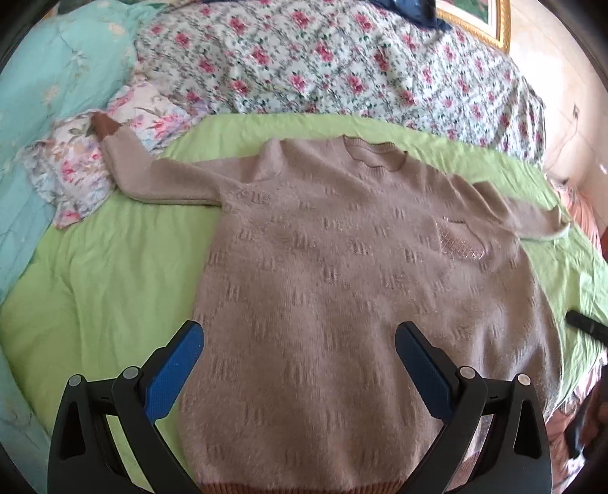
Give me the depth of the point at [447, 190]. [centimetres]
35.9 cm

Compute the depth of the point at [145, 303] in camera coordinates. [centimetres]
21.1 cm

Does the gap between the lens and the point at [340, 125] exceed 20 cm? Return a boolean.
true

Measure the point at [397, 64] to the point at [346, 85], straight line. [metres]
0.146 m

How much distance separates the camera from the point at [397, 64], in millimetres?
392 mm

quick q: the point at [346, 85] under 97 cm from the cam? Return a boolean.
true

